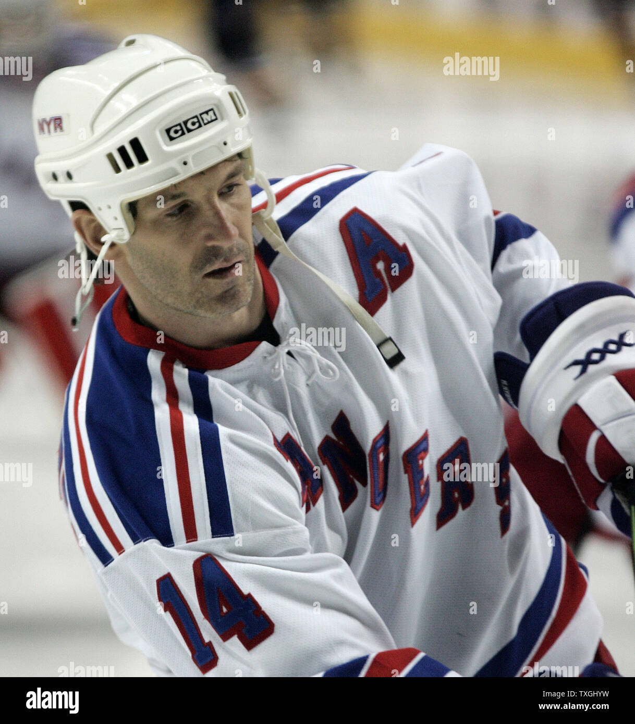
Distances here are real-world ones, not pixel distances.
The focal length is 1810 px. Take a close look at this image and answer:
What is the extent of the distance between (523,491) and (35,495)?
78.1 inches

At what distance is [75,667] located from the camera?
134 inches

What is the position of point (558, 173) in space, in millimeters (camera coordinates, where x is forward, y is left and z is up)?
(5047, -671, 526)

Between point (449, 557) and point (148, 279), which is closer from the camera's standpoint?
point (148, 279)

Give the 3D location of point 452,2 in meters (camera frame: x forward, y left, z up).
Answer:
(5.03, -0.37, 1.00)

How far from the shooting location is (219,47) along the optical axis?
4613 millimetres

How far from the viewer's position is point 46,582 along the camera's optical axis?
3.74m

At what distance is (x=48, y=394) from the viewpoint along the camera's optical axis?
4539 mm

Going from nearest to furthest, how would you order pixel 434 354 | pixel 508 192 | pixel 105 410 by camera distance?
pixel 105 410 → pixel 434 354 → pixel 508 192

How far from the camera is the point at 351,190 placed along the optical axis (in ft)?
7.00

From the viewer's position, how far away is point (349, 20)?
191 inches

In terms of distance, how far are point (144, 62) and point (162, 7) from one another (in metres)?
3.08

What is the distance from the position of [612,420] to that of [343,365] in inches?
11.7

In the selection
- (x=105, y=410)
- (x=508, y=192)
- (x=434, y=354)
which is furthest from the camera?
(x=508, y=192)

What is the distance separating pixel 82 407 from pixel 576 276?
2.81 m

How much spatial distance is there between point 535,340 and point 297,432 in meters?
0.32

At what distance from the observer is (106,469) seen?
5.79 ft

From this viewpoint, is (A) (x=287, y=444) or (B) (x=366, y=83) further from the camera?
(B) (x=366, y=83)

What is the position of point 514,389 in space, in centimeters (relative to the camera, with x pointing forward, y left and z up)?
(215, -23, -3)

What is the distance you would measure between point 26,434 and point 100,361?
2570 millimetres

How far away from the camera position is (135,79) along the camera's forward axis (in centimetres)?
175

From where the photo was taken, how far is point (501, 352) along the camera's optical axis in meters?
2.16

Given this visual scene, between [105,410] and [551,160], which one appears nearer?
[105,410]
